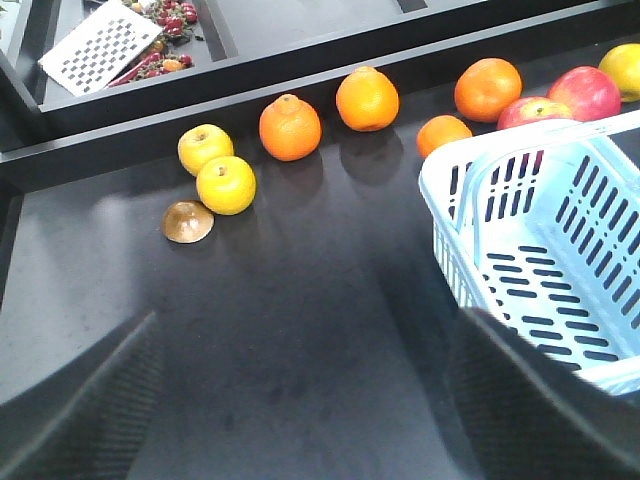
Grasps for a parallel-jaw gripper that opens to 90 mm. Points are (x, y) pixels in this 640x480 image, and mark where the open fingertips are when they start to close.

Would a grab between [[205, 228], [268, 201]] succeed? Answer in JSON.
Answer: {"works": false, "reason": "misses"}

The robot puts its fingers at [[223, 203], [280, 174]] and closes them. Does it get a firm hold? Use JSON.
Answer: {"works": false, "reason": "finger_hits_object"}

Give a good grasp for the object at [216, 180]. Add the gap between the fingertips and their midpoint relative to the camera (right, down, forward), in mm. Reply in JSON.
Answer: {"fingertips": [[196, 198], [258, 177]], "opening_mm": 90, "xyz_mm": [-111, -42, 686]}

